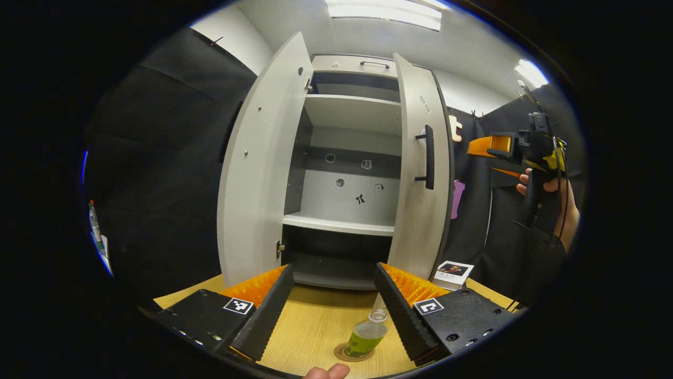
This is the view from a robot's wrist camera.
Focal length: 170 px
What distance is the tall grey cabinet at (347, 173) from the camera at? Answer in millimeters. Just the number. 698
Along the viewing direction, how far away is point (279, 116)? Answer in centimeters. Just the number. 31.6
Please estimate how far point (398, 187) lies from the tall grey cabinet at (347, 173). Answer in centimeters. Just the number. 22.6
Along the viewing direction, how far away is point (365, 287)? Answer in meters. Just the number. 0.429
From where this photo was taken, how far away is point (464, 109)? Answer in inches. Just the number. 38.3
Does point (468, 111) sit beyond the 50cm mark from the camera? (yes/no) yes
